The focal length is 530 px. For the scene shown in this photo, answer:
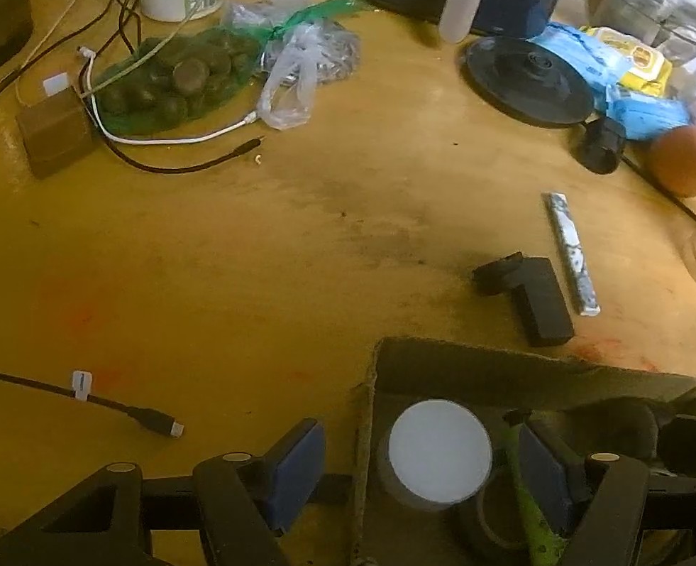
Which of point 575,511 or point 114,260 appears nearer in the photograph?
point 575,511

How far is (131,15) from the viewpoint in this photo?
1.662 ft

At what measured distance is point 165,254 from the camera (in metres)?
0.358

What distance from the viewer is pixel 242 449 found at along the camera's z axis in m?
0.297

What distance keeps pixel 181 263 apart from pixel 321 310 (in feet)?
0.340

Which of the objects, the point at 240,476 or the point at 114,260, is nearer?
the point at 240,476

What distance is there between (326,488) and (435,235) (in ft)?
0.683

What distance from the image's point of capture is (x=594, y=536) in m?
0.066

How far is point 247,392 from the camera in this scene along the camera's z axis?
0.316 meters

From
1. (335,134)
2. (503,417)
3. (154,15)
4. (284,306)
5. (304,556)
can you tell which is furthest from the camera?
(154,15)

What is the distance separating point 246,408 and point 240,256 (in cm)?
10.9

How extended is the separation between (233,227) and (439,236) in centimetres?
15.6

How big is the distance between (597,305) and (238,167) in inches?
11.95

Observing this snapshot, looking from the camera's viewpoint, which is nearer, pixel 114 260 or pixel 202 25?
pixel 114 260

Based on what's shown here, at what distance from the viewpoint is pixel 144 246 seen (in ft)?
1.178

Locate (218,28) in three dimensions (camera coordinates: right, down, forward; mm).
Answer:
(-127, -237, 445)

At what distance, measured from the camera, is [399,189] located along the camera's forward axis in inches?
16.56

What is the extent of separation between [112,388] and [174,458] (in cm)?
6.0

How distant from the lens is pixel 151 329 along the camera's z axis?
328 millimetres

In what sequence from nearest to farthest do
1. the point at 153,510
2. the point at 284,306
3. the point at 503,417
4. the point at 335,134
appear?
the point at 153,510
the point at 503,417
the point at 284,306
the point at 335,134

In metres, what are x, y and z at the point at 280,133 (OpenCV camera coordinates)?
(-0.059, -0.126, 0.433)

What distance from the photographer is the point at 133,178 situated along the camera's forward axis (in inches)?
15.26

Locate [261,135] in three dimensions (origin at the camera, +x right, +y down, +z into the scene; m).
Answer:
(-0.075, -0.123, 0.428)
